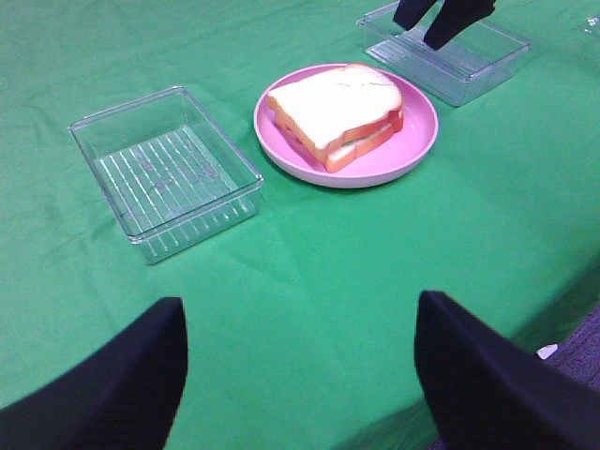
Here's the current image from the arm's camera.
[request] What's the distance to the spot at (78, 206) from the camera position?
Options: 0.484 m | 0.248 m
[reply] 0.484 m
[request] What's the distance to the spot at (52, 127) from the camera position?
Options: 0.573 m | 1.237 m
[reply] 0.573 m
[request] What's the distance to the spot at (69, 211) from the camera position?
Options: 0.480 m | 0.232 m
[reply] 0.480 m
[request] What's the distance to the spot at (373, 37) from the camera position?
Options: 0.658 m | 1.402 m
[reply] 0.658 m
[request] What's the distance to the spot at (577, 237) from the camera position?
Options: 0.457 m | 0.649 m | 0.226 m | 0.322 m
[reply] 0.457 m
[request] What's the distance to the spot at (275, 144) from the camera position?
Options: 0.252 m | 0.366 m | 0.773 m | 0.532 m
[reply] 0.532 m
